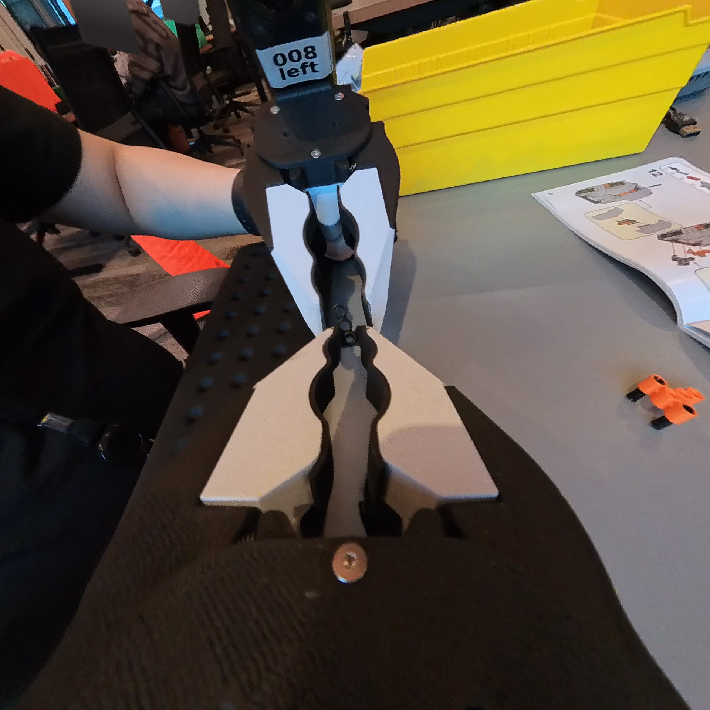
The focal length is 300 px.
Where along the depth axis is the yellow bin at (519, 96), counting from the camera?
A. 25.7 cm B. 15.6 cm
A

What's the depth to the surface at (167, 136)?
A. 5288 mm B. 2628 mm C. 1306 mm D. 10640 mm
B

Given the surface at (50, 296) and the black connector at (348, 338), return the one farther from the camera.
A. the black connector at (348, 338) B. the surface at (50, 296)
B

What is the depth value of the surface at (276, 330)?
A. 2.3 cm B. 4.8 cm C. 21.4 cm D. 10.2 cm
C

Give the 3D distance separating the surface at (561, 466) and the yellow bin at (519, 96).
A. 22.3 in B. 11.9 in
B

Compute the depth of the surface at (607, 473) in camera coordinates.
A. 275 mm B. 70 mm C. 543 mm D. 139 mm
D

